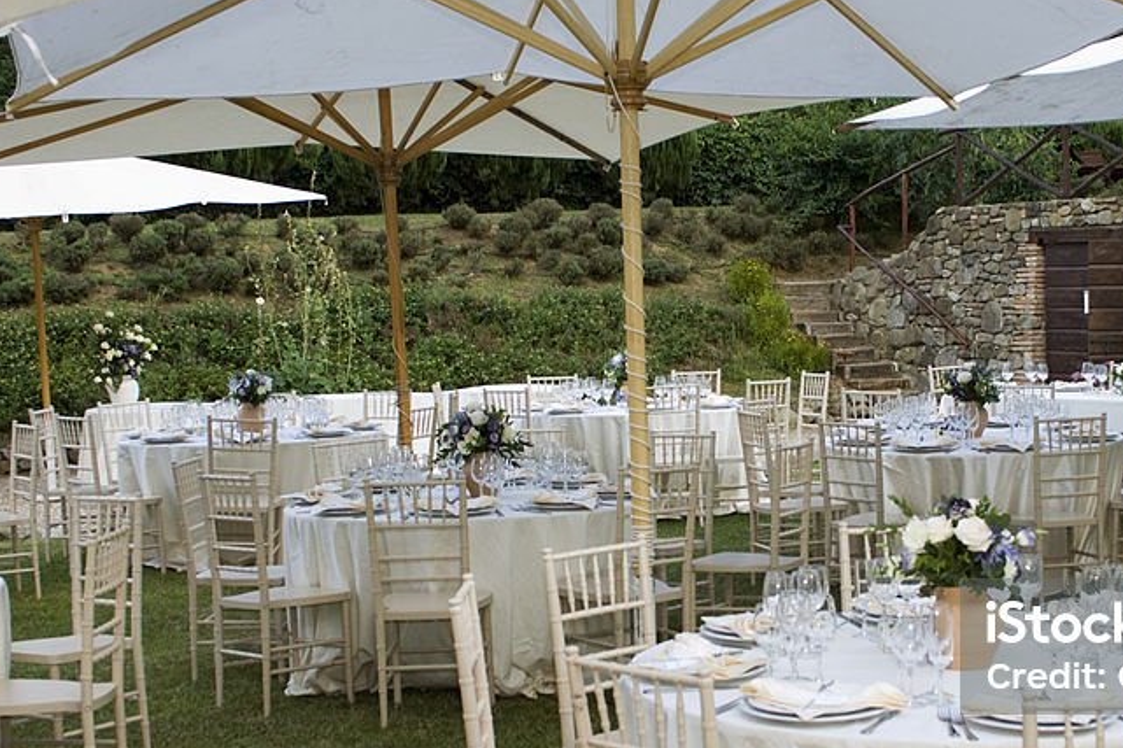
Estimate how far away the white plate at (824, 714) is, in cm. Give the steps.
Edges: (738, 706), (886, 715)
True span: about 36.8 cm
Span in the image = sqrt((886 - 738)^2 + (715 - 706)^2) = 148 px
Focal length: about 1670 px
Depth = focal length * true span / span in the image = 1670 * 36.8 / 148 = 415.2 cm
